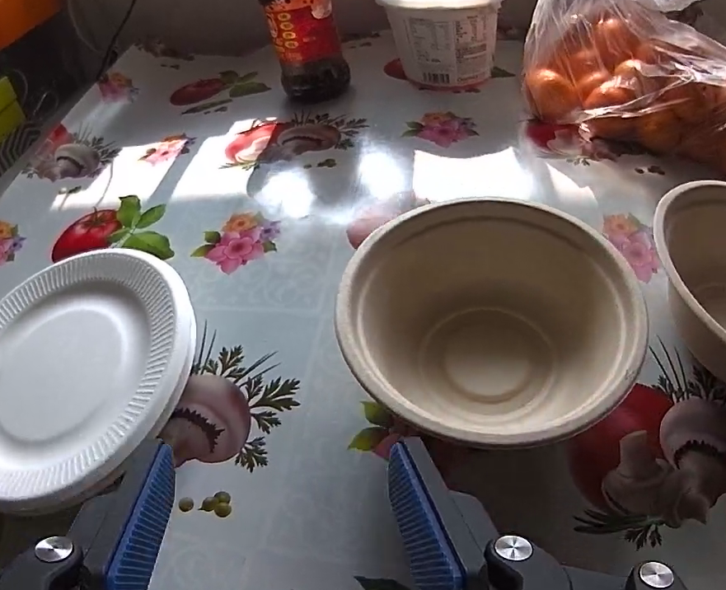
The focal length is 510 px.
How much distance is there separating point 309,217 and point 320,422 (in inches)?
5.90

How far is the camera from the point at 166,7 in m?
0.580

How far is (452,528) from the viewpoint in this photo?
0.084 meters

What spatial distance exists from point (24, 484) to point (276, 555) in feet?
0.422

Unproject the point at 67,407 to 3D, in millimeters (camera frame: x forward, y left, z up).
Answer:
(233, 156, -60)

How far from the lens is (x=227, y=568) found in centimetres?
18.3

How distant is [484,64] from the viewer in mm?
421

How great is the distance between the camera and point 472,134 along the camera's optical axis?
0.374m

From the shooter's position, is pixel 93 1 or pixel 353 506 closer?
pixel 353 506

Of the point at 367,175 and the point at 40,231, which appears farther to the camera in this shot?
the point at 40,231

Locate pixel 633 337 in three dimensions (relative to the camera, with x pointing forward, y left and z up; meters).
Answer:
(0.181, -0.108, -0.015)

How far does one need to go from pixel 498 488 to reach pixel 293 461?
90mm

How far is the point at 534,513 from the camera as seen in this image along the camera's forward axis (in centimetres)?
18.5

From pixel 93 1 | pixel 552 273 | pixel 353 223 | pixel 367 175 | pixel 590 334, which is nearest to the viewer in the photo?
pixel 590 334

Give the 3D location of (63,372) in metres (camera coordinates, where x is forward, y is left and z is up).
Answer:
(0.249, 0.168, -0.043)

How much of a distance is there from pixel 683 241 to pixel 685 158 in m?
0.151

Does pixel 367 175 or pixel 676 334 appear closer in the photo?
pixel 676 334

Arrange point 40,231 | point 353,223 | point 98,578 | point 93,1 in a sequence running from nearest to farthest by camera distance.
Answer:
1. point 98,578
2. point 353,223
3. point 40,231
4. point 93,1

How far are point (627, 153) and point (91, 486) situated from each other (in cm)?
40.6

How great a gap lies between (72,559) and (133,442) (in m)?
0.151

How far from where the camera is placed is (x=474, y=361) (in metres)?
0.237

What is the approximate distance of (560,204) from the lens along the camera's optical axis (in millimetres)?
305

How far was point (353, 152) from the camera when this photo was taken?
1.234 feet
